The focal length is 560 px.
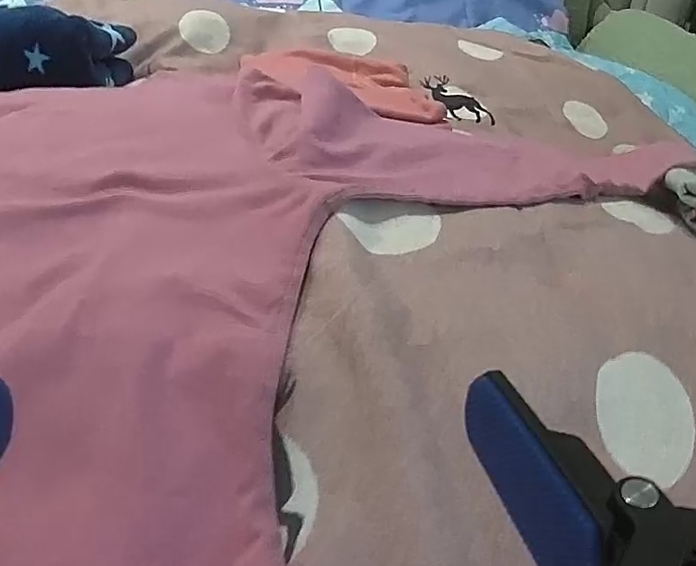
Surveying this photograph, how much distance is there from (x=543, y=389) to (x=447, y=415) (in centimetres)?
5.1

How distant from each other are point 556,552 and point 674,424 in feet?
0.693

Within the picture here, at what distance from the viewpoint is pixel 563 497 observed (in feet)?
0.265

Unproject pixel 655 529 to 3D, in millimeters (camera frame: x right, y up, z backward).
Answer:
(48, -37, -68)

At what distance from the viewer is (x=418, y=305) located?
0.275 m

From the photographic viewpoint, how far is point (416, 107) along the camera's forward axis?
1.561 ft

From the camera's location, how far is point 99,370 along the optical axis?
0.212 m

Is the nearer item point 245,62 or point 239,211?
point 239,211

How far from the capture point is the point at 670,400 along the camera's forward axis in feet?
0.819

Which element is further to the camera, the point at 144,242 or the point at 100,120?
the point at 100,120

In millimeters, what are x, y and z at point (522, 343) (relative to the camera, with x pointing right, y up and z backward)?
(87, -31, -265)

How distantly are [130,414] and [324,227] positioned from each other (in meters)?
0.151

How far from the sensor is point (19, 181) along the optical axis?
28.9 centimetres

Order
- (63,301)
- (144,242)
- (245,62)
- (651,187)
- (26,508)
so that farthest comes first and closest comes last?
(245,62) → (651,187) → (144,242) → (63,301) → (26,508)

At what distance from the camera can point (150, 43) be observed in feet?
1.993

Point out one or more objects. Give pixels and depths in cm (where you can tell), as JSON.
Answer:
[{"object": "orange garment", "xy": [354, 78]}, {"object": "dotted bed cover", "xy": [552, 295], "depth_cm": 29.0}]

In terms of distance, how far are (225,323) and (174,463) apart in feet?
0.235

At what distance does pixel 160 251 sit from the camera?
0.883 feet
